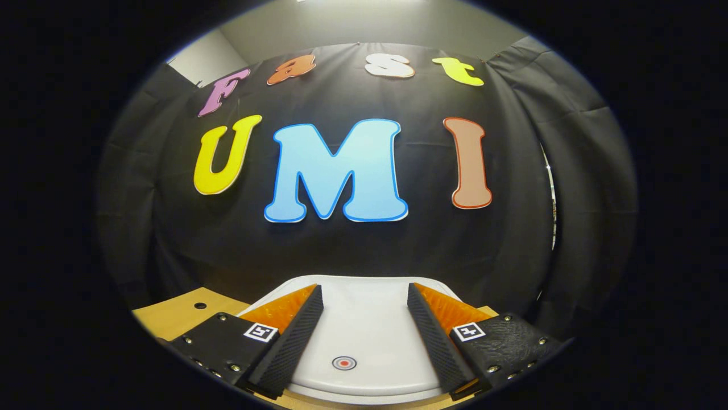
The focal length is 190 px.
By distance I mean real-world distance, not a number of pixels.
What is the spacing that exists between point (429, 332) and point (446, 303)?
0.109 feet

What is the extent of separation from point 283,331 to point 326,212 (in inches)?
13.11

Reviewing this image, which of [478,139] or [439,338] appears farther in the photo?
[478,139]

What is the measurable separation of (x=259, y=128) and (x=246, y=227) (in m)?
0.335

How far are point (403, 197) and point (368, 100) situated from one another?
33.6cm

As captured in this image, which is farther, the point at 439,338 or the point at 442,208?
the point at 442,208

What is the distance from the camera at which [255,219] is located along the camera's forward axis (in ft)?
1.351

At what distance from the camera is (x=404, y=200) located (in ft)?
1.331

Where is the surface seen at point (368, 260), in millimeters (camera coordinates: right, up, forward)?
(6, -134, 414)

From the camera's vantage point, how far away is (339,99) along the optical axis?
0.430m

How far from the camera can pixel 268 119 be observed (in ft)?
1.410

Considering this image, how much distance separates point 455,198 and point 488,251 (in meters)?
0.230

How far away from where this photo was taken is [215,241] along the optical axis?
0.414m

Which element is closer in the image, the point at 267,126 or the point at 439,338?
the point at 439,338

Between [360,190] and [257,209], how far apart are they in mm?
278

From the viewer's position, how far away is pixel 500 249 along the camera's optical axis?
0.448 meters

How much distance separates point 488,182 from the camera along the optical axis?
435 mm

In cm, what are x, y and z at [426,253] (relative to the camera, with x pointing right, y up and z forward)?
(15.3, -12.2, 42.6)

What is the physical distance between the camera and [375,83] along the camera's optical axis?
17.21 inches

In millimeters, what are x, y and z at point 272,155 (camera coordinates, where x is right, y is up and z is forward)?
(-254, 168, 417)

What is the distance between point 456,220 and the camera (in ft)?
1.409
